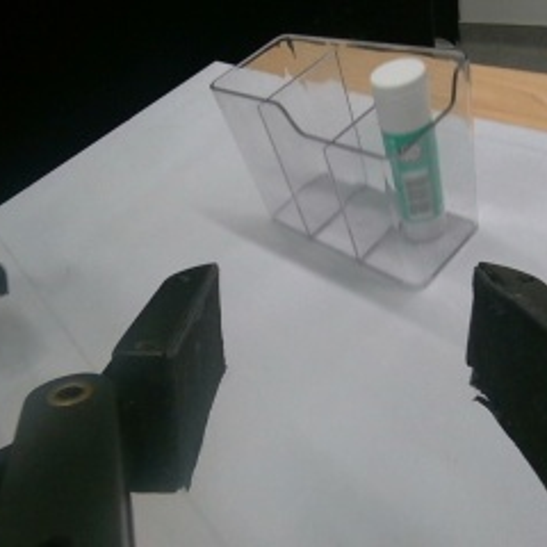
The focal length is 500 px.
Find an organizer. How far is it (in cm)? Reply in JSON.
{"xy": [322, 172], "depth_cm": 24.5}
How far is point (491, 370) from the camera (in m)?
0.093
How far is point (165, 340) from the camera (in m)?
0.072
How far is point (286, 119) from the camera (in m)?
0.235
